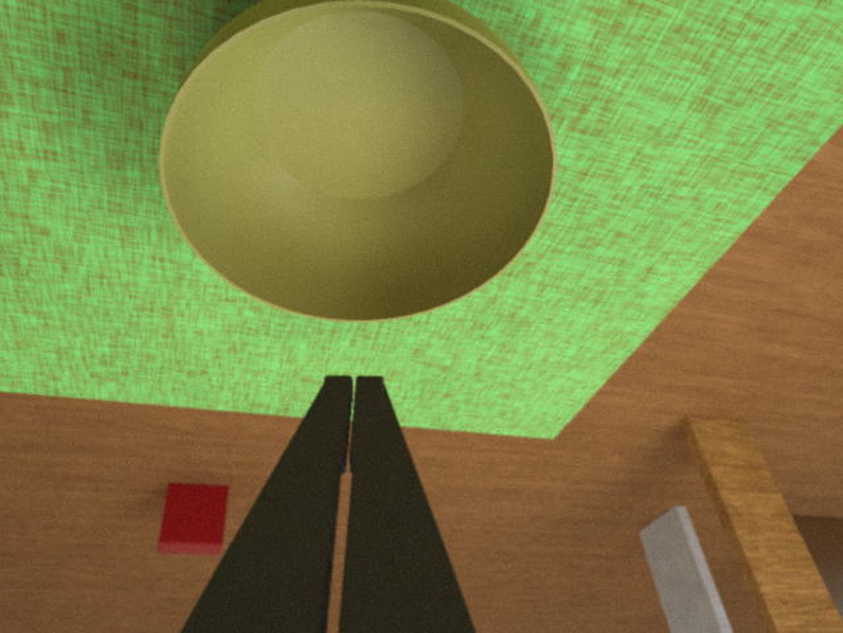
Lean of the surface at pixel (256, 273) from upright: 7 degrees
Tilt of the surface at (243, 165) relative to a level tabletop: 49 degrees
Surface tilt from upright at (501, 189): 26 degrees
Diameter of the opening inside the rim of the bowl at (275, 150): 0.126m
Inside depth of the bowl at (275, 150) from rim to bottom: 0.049m
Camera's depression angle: 40 degrees
